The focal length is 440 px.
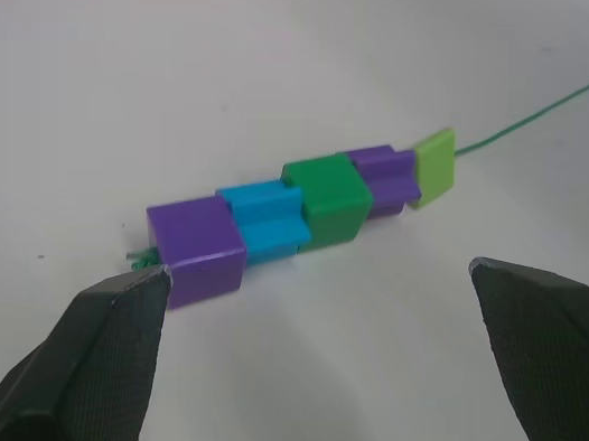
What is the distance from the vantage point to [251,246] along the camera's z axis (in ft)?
0.565

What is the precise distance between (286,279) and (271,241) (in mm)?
23

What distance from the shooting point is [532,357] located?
79 mm

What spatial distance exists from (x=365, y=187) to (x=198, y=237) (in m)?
0.076

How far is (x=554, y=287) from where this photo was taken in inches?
3.04

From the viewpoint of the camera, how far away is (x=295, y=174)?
0.189 m

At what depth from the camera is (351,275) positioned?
7.72 inches

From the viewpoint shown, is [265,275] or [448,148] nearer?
[265,275]

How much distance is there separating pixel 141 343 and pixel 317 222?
0.111 metres

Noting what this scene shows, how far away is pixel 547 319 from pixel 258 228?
0.120m

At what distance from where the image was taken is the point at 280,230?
180 mm

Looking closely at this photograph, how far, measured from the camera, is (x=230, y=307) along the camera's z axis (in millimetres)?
176

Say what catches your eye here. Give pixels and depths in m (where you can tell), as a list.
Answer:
- lace [534,115]
- blocks [295,208]: 0.185 m

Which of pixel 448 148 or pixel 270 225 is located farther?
pixel 448 148

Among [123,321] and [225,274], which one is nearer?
[123,321]

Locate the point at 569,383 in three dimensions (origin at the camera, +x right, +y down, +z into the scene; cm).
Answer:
(4.3, 2.6, 6.9)

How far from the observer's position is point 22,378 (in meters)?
0.059

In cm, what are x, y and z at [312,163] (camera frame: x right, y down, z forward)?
(0.8, -2.5, 19.4)
